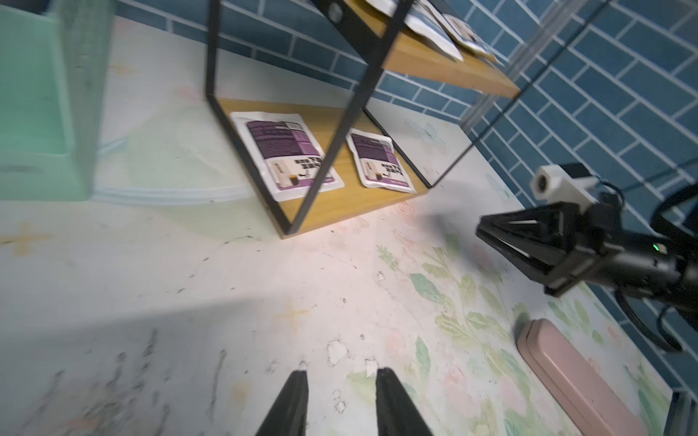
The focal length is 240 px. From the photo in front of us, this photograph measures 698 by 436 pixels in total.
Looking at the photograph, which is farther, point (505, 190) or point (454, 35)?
point (505, 190)

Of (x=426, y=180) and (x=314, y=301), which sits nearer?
(x=314, y=301)

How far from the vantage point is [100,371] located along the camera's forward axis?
0.473 feet

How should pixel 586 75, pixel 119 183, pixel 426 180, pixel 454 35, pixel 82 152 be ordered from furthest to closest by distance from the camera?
pixel 586 75
pixel 426 180
pixel 454 35
pixel 119 183
pixel 82 152

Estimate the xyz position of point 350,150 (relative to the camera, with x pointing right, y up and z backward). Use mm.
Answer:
(13, 117, -369)

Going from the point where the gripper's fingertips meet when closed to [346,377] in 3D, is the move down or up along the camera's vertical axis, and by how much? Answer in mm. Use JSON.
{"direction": "down", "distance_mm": 63}

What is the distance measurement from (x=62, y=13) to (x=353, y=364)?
0.991 feet

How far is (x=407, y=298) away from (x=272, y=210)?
0.18 meters

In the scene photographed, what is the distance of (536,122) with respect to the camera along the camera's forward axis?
63.3cm

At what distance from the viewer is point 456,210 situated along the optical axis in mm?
442

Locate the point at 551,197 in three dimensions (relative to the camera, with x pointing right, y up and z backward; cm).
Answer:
(25.4, 4.0, -29.5)

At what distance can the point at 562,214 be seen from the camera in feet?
0.80

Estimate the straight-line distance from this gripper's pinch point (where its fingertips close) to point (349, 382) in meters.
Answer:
0.13

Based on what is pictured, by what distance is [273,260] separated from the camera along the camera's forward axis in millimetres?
230

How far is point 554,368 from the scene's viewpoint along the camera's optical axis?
294mm

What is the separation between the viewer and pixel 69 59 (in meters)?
0.15

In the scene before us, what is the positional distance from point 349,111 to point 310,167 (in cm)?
14.1

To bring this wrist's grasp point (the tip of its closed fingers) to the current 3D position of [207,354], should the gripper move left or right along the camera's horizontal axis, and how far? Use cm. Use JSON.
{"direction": "left", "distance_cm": 9.4}

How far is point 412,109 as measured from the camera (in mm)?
648

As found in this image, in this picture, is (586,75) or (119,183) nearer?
(119,183)

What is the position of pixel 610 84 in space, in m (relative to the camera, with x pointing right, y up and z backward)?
(0.580, 0.302, -0.528)

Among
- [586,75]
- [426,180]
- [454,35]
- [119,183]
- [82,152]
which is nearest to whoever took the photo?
[82,152]

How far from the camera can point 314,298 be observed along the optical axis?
9.00 inches

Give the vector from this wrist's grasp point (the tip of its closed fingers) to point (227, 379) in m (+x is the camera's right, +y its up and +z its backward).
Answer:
(-0.079, -0.044, -0.073)

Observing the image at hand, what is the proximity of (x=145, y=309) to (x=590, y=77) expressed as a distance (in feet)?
2.90

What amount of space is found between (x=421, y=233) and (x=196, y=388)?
12.06 inches

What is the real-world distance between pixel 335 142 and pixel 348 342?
161 mm
